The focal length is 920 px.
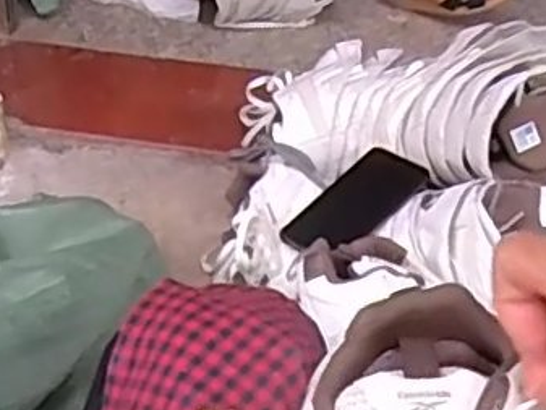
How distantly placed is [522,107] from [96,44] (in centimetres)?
64.0

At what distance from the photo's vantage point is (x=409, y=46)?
4.515 ft

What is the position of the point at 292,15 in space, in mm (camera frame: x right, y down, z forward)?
(29, -281, 1354)

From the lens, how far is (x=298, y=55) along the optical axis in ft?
4.367

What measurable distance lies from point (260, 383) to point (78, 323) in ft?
0.890

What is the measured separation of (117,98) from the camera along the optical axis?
1.227m

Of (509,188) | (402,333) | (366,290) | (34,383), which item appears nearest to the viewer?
(402,333)

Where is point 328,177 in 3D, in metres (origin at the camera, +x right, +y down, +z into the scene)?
(0.060, -0.030, 1.010)

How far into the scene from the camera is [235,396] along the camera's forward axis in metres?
0.411

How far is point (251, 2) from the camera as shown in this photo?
1.313 meters

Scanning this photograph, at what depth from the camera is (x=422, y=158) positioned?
0.969 metres

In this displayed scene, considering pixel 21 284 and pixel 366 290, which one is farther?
pixel 366 290

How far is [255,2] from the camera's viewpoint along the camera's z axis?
1.313 m

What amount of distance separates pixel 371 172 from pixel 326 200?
0.057 meters

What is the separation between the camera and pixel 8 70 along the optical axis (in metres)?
1.252

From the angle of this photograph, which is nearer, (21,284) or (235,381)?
(235,381)

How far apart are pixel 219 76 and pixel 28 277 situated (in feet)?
2.091

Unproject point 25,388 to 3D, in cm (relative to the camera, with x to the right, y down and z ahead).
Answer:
(-15.9, 11.7, 59.7)

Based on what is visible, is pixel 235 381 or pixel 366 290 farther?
pixel 366 290

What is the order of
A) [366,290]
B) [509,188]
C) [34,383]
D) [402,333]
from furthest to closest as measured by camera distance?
[509,188] > [366,290] > [34,383] > [402,333]

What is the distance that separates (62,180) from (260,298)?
2.233 feet

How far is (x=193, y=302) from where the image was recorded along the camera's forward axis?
0.458 m

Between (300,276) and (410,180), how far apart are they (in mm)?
211
